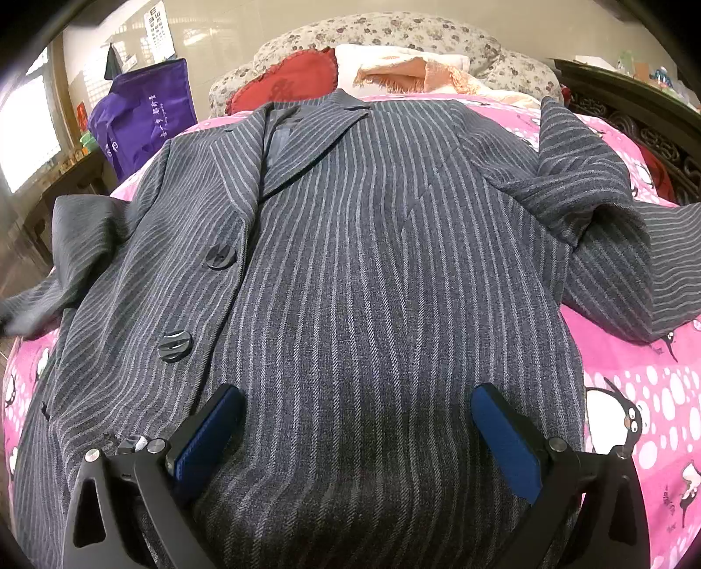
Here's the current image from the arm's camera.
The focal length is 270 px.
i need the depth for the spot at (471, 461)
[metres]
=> 0.083 m.
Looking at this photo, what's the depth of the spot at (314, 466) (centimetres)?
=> 8.7 cm.
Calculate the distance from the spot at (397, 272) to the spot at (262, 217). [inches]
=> 4.4 in.
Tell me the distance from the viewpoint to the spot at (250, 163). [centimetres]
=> 21.0 cm.
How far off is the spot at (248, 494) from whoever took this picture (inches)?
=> 2.9 in.
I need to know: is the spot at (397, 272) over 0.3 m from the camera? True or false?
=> False.
